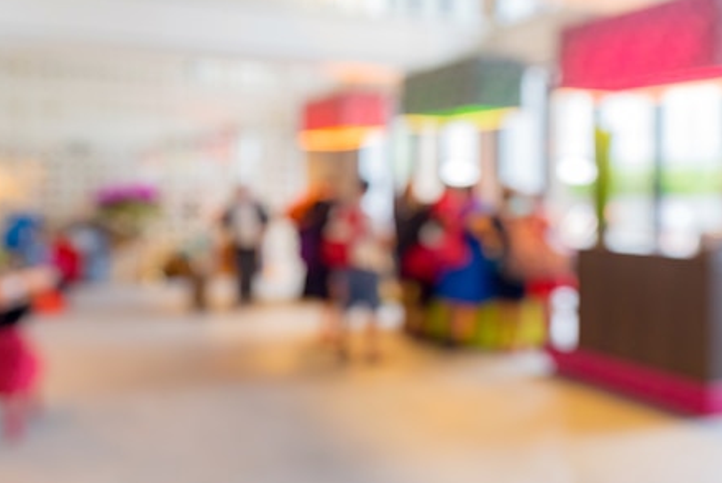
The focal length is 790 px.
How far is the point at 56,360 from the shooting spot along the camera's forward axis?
667cm

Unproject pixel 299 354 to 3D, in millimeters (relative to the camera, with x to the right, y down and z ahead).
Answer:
(-529, 967, 6859)

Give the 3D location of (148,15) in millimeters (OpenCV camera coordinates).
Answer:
(-2236, -2376, 8305)

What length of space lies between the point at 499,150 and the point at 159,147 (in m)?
5.74

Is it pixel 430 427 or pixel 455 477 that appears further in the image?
pixel 430 427

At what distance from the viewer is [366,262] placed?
6292 mm

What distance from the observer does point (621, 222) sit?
8126 mm

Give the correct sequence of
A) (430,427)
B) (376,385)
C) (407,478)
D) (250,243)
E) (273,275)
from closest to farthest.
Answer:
(407,478) < (430,427) < (376,385) < (250,243) < (273,275)

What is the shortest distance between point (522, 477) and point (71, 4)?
21.8 feet

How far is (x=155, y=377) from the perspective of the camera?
6.09 m

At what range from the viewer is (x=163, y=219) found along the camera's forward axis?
13129mm

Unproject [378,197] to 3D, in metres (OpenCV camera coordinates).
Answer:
(0.27, -0.68, 12.25)

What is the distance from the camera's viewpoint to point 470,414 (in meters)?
4.96

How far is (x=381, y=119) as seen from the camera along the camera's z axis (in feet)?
30.1

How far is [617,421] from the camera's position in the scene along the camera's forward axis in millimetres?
4818

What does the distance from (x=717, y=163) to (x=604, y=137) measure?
70.5 inches

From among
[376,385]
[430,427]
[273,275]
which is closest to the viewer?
[430,427]

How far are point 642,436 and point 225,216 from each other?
20.5 ft

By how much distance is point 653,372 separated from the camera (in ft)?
17.2

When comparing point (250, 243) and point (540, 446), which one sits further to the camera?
point (250, 243)

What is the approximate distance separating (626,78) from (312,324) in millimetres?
4461

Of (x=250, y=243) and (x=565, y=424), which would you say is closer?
(x=565, y=424)

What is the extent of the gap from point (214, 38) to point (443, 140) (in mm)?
4124
